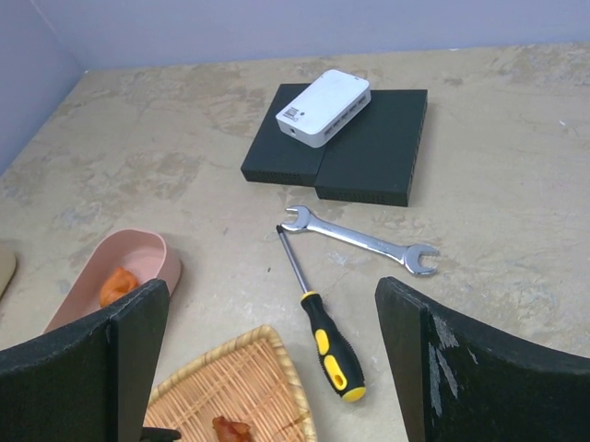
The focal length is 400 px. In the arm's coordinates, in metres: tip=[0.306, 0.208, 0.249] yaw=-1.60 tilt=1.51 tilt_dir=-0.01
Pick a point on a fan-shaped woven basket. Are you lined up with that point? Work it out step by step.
Fan-shaped woven basket: at (239, 384)
Going straight down, the gripper lands at: (362, 435)
Offset right in the image ~ -0.098 m
Offset up in the image ~ 0.042 m
Image right, in the arm's axes = (cos(yaw), sin(yaw)) = (cos(-1.60), sin(-1.60)) = (-0.029, -1.000)
Image up, in the arm's axes = (-sin(yaw), cos(yaw)) = (1.000, -0.029)
Move = offset right * image right + offset up * image up = -0.098 * (-0.029, -1.000) + 0.042 * (1.000, -0.029) = (0.045, 0.097) m
Goal = tip + move = (0.306, 0.208) + (0.045, 0.097) = (0.351, 0.305) m
Length of the move = sqrt(0.045**2 + 0.097**2) = 0.107 m
Lined up (within 0.02 m)? 0.107 >= 0.02, so no
